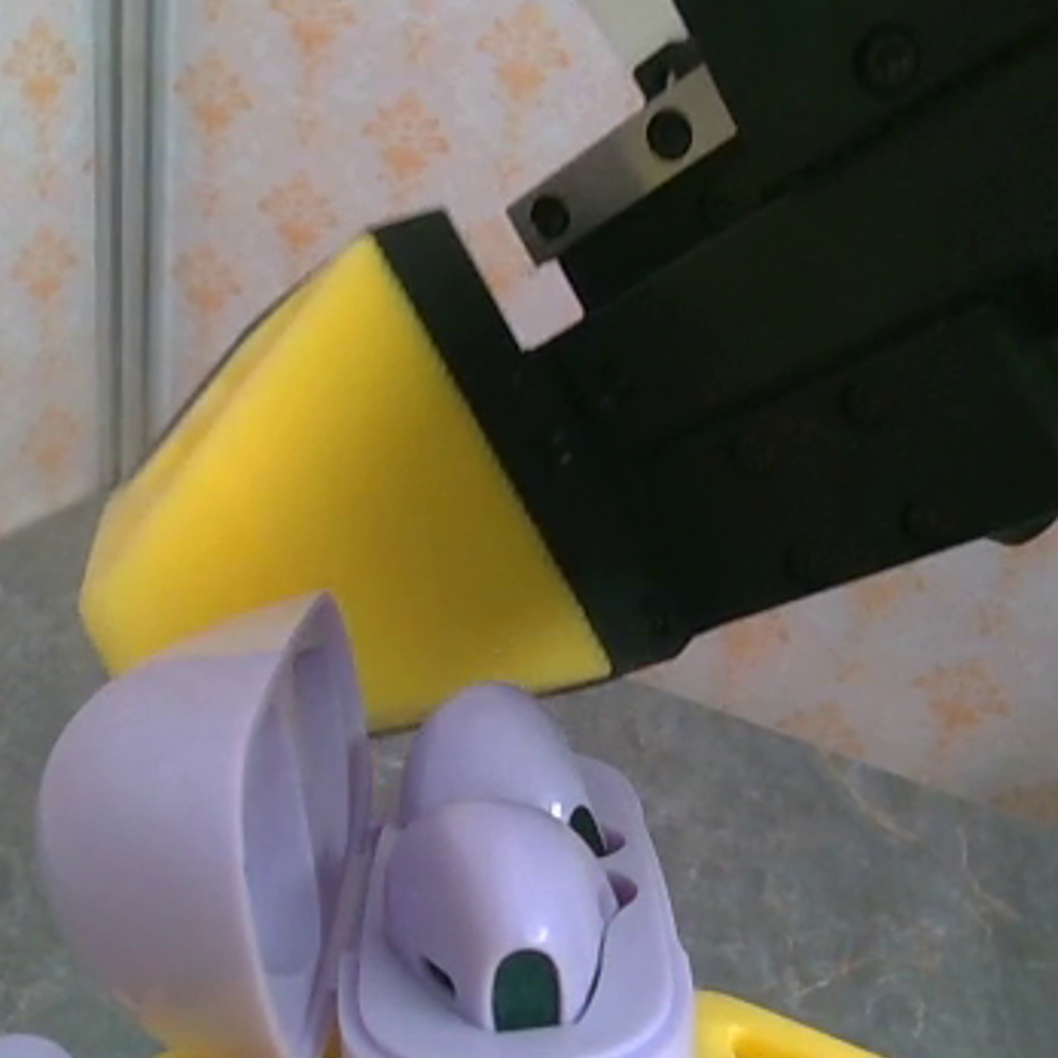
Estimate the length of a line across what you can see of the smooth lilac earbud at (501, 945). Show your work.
Physical size ≈ 1.2 cm
Endpoints: (501, 803), (501, 1029)
Size in the image = 1029 - 803 = 226 px
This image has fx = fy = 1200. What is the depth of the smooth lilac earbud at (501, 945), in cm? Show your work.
Distance = focal length × physical size / size in the image = 1200 × 1.2 / 226 = 6.4 cm
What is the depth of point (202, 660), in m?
0.071
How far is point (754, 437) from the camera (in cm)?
14.2
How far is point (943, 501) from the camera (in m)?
0.133
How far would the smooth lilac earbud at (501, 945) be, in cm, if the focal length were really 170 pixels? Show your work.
Distance = focal length × physical size / size in the image = 170 × 1.2 / 226 = 0.9 cm
